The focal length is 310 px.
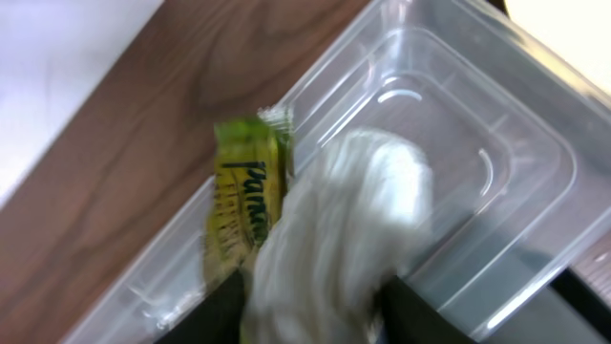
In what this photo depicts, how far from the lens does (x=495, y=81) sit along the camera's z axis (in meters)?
0.21

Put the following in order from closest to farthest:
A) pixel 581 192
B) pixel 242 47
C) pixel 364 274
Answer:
1. pixel 364 274
2. pixel 581 192
3. pixel 242 47

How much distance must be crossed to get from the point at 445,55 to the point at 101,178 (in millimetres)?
321

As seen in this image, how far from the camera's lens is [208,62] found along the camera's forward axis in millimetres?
276

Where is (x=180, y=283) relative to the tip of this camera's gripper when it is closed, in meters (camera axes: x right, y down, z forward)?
(-0.112, 0.065, 0.180)

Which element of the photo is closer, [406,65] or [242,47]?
[406,65]

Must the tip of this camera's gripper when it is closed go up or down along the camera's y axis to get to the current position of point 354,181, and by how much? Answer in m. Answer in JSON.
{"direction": "up", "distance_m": 0.031}

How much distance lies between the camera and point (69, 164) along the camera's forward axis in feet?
1.02

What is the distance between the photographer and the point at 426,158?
0.744 feet

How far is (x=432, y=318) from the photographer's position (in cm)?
6.4

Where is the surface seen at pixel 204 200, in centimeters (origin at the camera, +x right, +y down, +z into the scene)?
(-9.1, 2.4, 27.3)

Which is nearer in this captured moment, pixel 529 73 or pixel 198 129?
pixel 529 73

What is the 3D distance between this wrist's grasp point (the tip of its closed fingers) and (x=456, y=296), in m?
0.17

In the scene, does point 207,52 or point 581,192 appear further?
point 207,52

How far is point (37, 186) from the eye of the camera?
319 mm

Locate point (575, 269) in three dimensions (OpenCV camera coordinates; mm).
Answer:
(178, 65, 204)

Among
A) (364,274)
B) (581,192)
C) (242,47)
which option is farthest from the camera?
(242,47)

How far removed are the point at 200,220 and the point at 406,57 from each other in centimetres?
21.4

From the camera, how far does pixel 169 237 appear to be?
0.918 ft

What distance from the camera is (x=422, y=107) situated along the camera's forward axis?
9.00 inches

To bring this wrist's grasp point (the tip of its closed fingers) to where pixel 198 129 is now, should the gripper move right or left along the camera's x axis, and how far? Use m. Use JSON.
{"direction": "left", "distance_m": 0.097}

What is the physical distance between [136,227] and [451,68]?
11.77 inches

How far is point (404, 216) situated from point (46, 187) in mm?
374

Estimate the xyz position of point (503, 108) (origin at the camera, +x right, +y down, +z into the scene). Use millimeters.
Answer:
(133, -43, 208)

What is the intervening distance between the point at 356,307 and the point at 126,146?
0.939 feet

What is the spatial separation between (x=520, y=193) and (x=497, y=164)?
0.082 ft

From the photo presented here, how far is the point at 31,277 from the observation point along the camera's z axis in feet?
1.04
